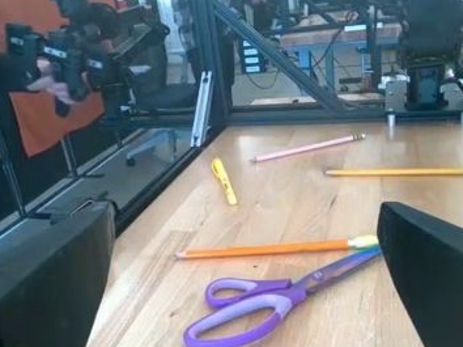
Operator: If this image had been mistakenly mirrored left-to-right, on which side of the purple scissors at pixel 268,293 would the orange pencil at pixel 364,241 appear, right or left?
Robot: left
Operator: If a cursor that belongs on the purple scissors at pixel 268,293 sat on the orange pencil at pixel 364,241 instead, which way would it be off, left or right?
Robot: right
